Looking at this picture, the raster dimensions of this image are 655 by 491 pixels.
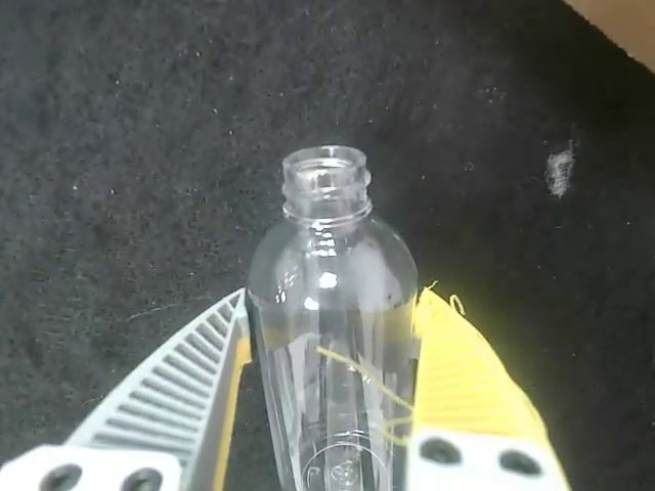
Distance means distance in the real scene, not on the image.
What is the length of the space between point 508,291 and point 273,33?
0.108 metres

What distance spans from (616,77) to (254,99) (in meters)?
0.106

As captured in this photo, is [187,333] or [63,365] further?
[63,365]

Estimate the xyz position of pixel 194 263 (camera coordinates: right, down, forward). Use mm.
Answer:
(-39, 8, 150)

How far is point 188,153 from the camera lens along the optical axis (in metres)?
0.141

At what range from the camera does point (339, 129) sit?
0.456 feet

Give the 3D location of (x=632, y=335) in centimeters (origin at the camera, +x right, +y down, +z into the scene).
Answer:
(10.7, 3.3, 15.7)

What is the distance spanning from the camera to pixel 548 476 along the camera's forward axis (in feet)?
0.231

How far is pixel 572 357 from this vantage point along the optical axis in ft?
0.522

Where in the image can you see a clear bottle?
(330, 297)

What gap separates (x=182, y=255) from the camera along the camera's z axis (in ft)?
0.489

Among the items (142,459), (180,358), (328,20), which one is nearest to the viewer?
(142,459)

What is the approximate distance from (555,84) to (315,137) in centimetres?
7.2

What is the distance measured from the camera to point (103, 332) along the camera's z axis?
0.157 meters

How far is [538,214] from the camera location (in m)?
0.146

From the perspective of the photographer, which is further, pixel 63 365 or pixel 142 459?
pixel 63 365

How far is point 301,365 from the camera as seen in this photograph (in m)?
0.117

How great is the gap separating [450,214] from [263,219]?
0.059 m
